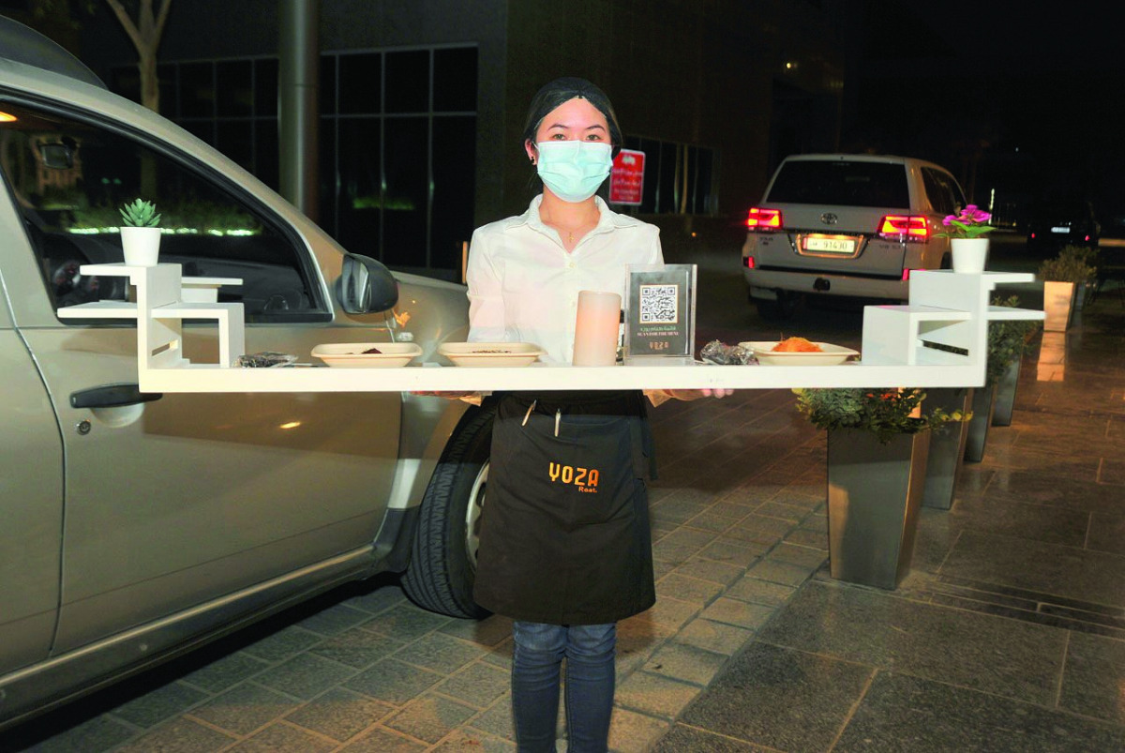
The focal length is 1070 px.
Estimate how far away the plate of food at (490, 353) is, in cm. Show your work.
Edge pixels: (440, 354), (543, 354)
Physical size ≈ 24.7 cm
Apparent size = 543 − 440 = 103 px
Depth = focal length × physical size ÷ apparent size = 1070 × 24.7 ÷ 103 = 256.6 cm
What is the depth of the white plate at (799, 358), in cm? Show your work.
Edge pixels: (752, 353), (860, 355)
Physical size ≈ 26.8 cm
Apparent size = √((860 − 752)² + (355 − 353)²) = 108 px
Depth = focal length × physical size ÷ apparent size = 1070 × 26.8 ÷ 108 = 265.5 cm
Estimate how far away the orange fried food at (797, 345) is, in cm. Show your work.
Edge pixels: (771, 348), (821, 348)
Physical size ≈ 12.5 cm
Apparent size = 821 − 771 = 50 px
Depth = focal length × physical size ÷ apparent size = 1070 × 12.5 ÷ 50 = 267.5 cm
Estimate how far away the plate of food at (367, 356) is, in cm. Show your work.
Edge pixels: (311, 354), (421, 354)
Physical size ≈ 26.0 cm
Apparent size = 421 − 311 = 110 px
Depth = focal length × physical size ÷ apparent size = 1070 × 26.0 ÷ 110 = 252.9 cm
